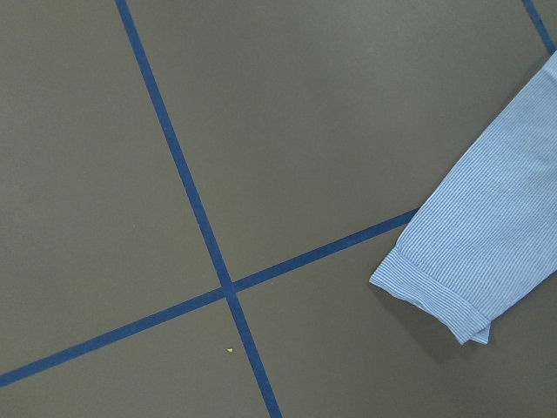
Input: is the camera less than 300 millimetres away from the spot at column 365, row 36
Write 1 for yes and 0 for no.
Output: 0
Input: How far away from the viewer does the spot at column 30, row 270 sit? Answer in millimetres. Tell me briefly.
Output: Roughly 361 millimetres from the viewpoint.
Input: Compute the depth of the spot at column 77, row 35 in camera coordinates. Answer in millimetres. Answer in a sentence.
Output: The camera is 395 millimetres from the spot at column 77, row 35.
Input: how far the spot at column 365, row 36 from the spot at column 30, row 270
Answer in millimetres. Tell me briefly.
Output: Close to 390 millimetres.
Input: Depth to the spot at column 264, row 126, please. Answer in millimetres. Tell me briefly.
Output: 391 millimetres or so.
